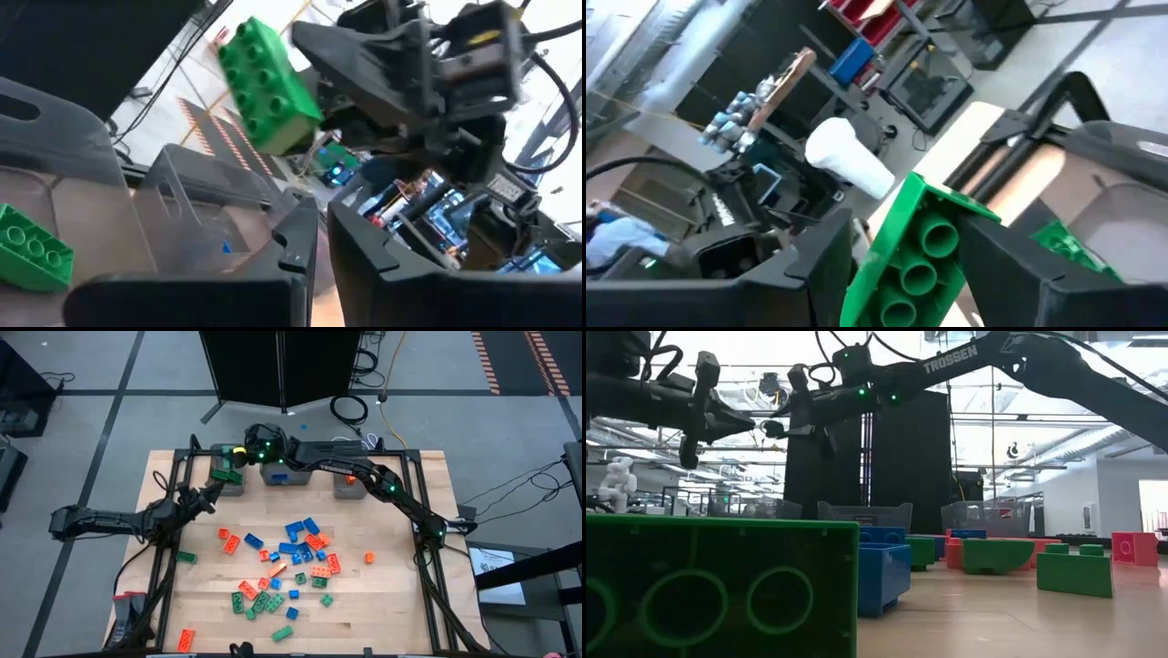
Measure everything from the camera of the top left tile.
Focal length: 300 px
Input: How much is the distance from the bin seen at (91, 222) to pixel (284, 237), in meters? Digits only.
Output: 0.252
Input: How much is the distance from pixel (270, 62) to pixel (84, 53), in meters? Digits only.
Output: 1.309
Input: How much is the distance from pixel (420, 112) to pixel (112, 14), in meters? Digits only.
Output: 1.289
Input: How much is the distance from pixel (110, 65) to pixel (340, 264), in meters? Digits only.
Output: 1.458
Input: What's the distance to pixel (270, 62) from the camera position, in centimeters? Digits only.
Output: 13.5
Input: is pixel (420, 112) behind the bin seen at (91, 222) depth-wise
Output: No.
